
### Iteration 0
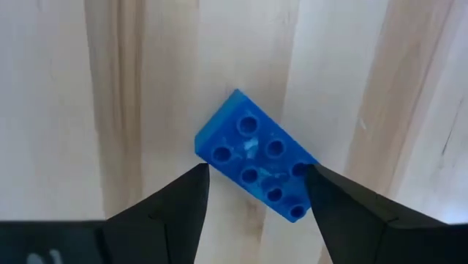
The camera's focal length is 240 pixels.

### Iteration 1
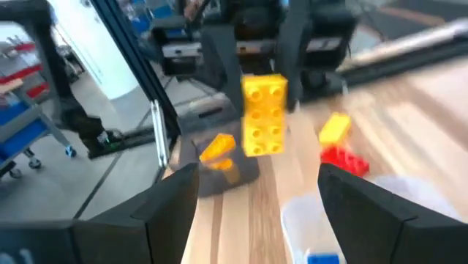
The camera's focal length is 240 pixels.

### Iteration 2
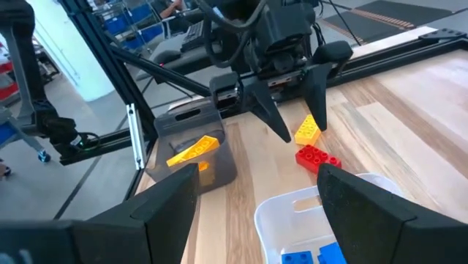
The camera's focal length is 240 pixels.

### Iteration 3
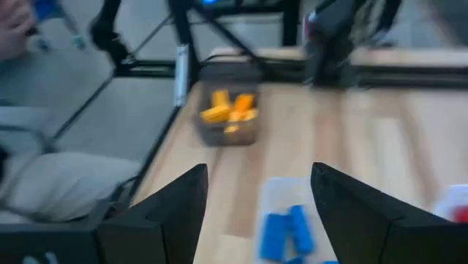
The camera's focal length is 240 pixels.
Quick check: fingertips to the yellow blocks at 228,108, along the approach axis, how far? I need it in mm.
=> 413
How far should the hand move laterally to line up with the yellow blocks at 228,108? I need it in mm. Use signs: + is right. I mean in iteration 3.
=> -28
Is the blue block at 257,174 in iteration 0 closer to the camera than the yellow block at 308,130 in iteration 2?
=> yes
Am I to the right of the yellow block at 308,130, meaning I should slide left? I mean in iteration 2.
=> no
